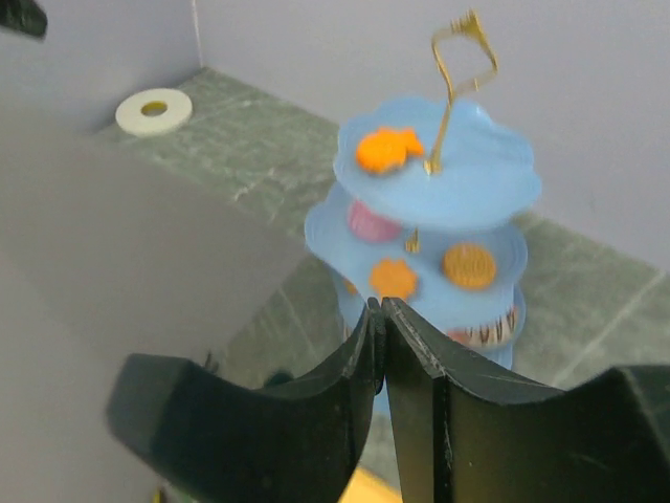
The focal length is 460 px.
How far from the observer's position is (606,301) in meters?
0.527

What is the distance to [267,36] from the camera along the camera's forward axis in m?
0.712

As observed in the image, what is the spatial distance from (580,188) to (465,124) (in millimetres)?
265

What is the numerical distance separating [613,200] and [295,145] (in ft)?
1.411

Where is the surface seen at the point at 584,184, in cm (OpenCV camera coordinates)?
(30.2, -8.1, 55.5)

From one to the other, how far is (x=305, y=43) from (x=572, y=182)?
0.422 meters

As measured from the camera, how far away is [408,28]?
1.868ft

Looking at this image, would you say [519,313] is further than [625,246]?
No

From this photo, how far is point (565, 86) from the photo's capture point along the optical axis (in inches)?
19.80

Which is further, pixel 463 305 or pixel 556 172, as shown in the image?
pixel 556 172

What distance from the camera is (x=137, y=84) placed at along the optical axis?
0.757 metres

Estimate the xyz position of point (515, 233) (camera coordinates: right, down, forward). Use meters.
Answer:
(0.171, -0.017, 0.434)

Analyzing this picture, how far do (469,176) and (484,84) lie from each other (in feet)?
0.869

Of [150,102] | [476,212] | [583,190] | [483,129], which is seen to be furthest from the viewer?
[150,102]

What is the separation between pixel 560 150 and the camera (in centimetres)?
54.7

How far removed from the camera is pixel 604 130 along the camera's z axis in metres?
0.506

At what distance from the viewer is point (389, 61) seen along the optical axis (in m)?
0.613

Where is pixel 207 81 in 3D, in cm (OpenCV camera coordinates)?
(-22.7, -30.3, 80.1)

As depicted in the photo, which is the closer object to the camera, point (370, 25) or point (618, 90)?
point (618, 90)

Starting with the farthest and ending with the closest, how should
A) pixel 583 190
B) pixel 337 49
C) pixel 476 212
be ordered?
1. pixel 337 49
2. pixel 583 190
3. pixel 476 212

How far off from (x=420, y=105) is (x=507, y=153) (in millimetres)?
83

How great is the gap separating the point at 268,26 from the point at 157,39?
0.200 meters

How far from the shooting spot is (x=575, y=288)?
0.536 meters
